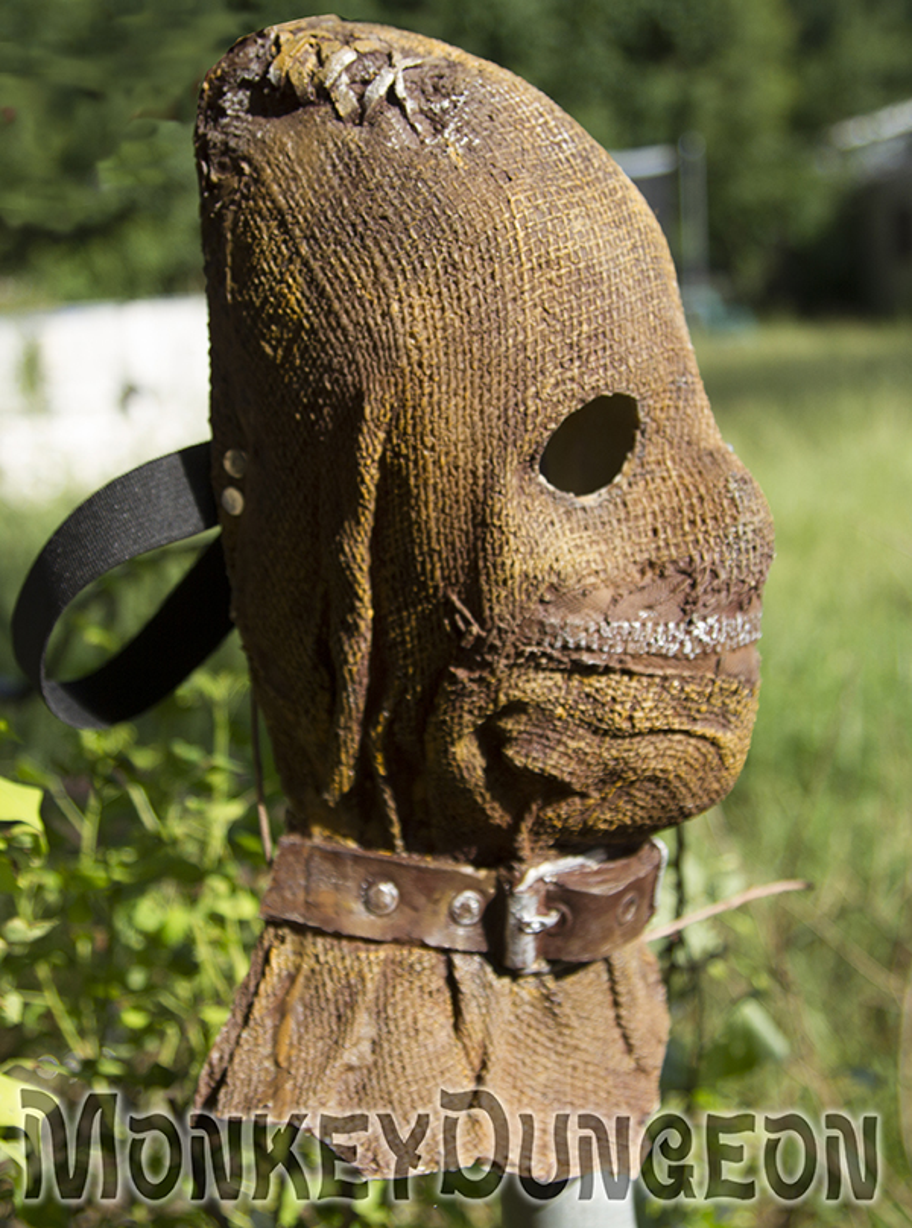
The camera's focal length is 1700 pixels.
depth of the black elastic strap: 63.5cm
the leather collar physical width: 3.1cm
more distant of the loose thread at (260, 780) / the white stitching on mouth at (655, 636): The loose thread
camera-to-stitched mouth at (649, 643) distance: 60.7cm
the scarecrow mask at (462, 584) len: 40.5cm
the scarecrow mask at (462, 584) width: 19.1cm
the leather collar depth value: 64.5cm
